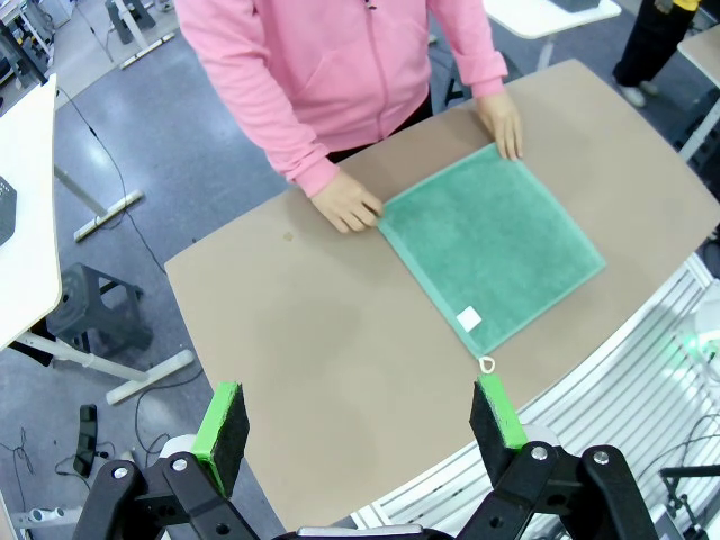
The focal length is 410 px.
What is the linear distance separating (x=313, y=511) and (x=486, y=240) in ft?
1.88

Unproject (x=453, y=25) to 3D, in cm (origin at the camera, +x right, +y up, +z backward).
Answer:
(18.7, 50.2, -69.2)

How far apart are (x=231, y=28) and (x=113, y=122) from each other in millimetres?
2427

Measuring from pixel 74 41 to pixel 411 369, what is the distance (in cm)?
454.1

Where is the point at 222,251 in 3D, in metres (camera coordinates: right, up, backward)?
(-0.276, 0.052, -0.788)

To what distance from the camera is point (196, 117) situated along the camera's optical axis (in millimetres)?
2188

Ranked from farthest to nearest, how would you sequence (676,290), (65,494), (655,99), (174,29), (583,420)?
(174,29)
(655,99)
(65,494)
(676,290)
(583,420)

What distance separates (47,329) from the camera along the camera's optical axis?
4.236 feet

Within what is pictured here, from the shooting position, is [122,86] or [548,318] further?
[122,86]

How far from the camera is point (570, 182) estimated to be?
2.545 ft

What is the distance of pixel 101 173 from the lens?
212.5 cm

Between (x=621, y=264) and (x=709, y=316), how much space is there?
0.32m

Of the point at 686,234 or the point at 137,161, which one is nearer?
the point at 686,234

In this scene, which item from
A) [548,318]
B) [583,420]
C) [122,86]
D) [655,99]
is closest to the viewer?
[548,318]

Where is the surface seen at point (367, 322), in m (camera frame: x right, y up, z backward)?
(0.013, -0.078, -0.707)

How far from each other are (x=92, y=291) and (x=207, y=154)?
1016mm

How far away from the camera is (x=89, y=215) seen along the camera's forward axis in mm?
2008

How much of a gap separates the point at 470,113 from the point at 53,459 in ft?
7.61

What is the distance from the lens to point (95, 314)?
4.468ft

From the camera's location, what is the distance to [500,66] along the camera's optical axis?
2.398 feet

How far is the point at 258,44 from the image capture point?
0.56 m

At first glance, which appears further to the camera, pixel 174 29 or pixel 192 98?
pixel 174 29

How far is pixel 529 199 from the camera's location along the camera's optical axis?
768 mm
